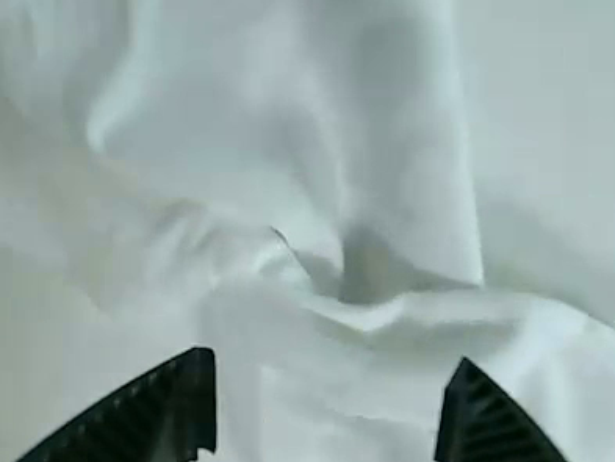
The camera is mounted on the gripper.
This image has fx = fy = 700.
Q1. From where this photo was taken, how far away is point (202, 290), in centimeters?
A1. Depth: 22.2 centimeters.

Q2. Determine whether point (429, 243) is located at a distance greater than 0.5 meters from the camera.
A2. Nope.

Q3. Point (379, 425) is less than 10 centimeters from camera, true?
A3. Nope.

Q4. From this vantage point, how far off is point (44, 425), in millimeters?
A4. Point (44, 425) sits about 217 millimeters away.

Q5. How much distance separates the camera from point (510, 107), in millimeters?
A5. Its depth is about 239 millimeters.

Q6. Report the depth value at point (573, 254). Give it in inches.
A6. Close to 10.0 inches.

